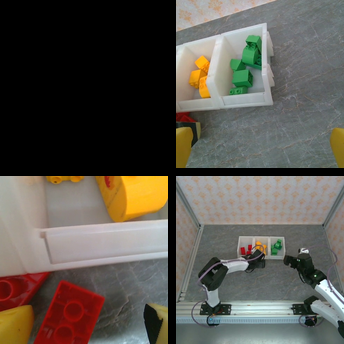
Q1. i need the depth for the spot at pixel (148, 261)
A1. around 12.0 centimeters

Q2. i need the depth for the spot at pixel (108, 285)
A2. around 11.5 centimeters

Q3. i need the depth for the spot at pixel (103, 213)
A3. around 11.7 centimeters

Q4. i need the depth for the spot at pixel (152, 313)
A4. around 7.8 centimeters

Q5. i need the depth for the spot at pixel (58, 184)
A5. around 11.6 centimeters

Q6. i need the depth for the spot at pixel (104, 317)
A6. around 11.2 centimeters

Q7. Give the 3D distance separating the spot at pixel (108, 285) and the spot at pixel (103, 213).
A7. around 6.1 centimeters

